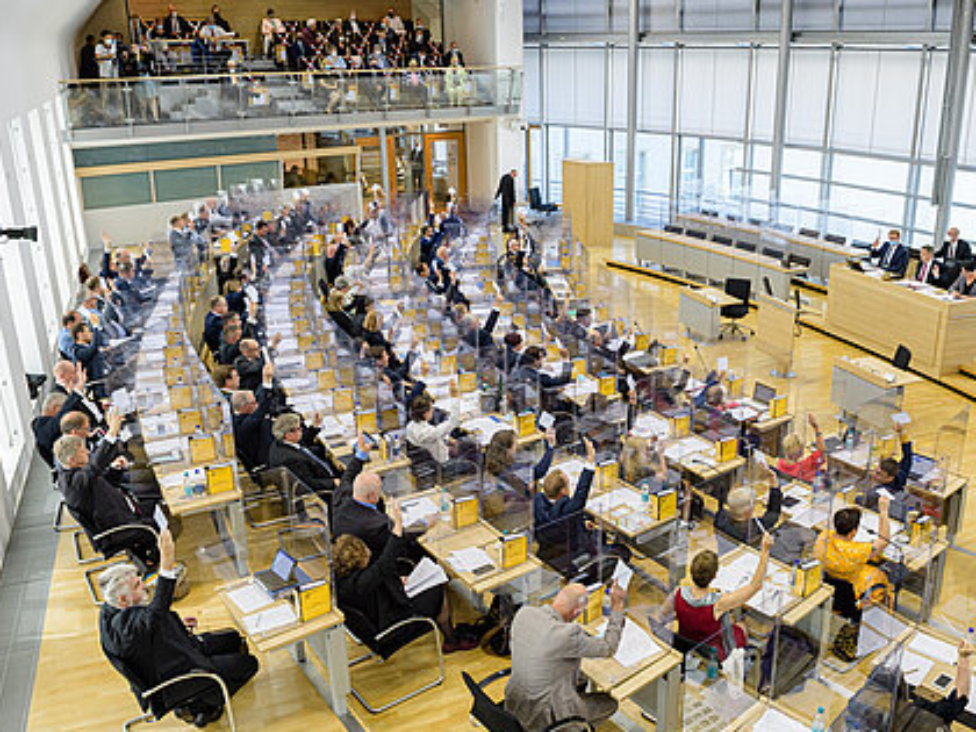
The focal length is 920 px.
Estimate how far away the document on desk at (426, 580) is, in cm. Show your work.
Edges: (404, 589), (445, 571)
Actual size ≈ 33.3 cm
Size in pixels = √((445 − 404)² + (589 − 571)²) = 45 px
Depth = focal length × actual size ÷ size in pixels = 920 × 33.3 ÷ 45 = 680.8 cm
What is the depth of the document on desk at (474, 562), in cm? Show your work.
Edges: (449, 565), (492, 557)
Actual size ≈ 33.0 cm
Size in pixels = √((492 − 449)² + (565 − 557)²) = 44 px
Depth = focal length × actual size ÷ size in pixels = 920 × 33.0 ÷ 44 = 690.0 cm
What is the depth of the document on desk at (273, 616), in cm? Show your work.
Edges: (244, 626), (295, 611)
Actual size ≈ 35.4 cm
Size in pixels = √((295 − 244)² + (626 − 611)²) = 53 px
Depth = focal length × actual size ÷ size in pixels = 920 × 35.4 ÷ 53 = 614.5 cm
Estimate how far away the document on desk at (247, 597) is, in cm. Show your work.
Edges: (235, 606), (265, 588)
Actual size ≈ 24.7 cm
Size in pixels = √((265 − 235)² + (606 − 588)²) = 35 px
Depth = focal length × actual size ÷ size in pixels = 920 × 24.7 ÷ 35 = 649.3 cm
